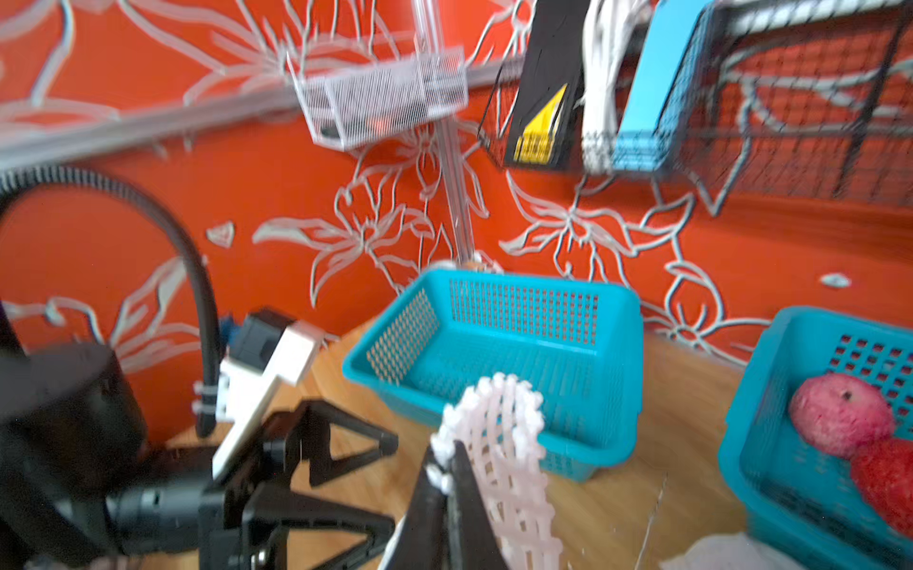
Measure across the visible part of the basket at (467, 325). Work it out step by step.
Physical span ≈ 36.2 cm
Edge pixels: (391, 306), (641, 400)
Apparent span = sqrt((641 - 391)^2 + (400 - 306)^2) = 267 px
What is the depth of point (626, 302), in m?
0.433
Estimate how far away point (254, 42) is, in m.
0.494
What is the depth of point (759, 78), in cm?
33.1
